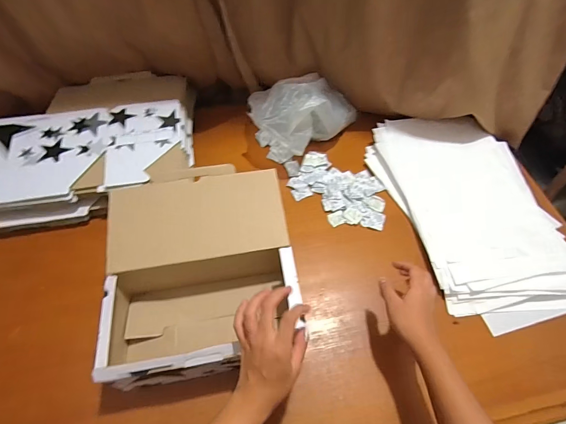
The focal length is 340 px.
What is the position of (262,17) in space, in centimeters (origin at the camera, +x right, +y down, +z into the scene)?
(-4.0, -37.8, 66.3)

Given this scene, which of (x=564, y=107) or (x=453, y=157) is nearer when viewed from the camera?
(x=453, y=157)

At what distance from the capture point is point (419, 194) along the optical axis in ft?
2.321

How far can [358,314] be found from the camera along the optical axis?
1.903ft

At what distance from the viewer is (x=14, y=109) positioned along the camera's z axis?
2.591ft

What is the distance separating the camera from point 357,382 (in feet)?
1.725

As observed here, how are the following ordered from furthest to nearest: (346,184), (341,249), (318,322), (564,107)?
(564,107) → (346,184) → (341,249) → (318,322)

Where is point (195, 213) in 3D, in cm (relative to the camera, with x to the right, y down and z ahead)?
(-14.9, 0.2, 58.2)

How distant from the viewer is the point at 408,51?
0.638m

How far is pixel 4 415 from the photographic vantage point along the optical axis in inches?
20.24

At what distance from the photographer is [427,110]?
0.738 meters

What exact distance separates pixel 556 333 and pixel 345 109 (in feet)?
1.878

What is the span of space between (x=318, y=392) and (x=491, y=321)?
1.039 ft

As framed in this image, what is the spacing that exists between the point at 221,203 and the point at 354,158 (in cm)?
34.0

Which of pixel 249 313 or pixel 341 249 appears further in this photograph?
pixel 341 249

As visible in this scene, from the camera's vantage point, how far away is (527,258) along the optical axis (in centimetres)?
58.7

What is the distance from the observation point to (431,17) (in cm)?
57.5

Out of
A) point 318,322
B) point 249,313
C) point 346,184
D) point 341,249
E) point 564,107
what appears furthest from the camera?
point 564,107

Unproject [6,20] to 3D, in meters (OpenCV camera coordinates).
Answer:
(-0.521, -0.361, 0.644)

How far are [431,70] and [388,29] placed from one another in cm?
11.3

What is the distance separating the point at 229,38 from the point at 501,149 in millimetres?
626

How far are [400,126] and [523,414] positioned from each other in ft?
1.976
